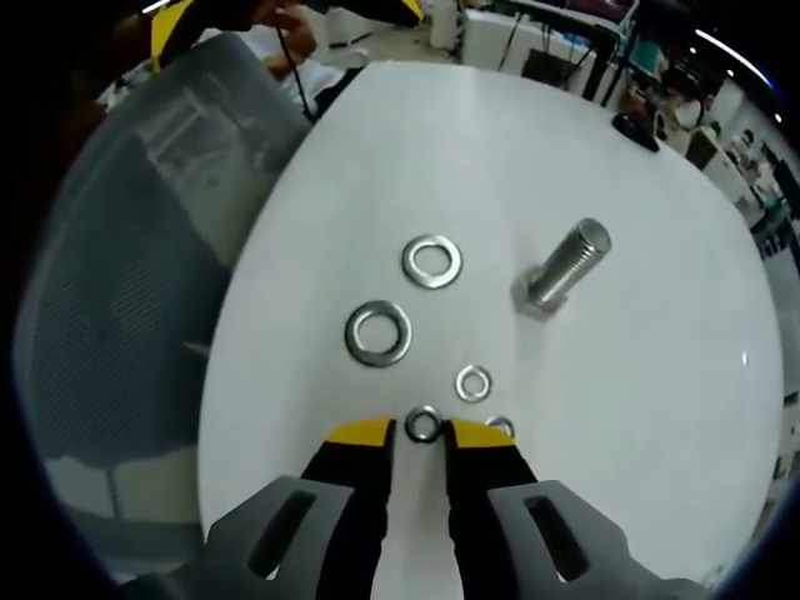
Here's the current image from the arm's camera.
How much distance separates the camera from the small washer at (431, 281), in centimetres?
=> About 15 cm.
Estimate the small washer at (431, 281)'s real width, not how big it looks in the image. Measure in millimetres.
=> About 35 mm.
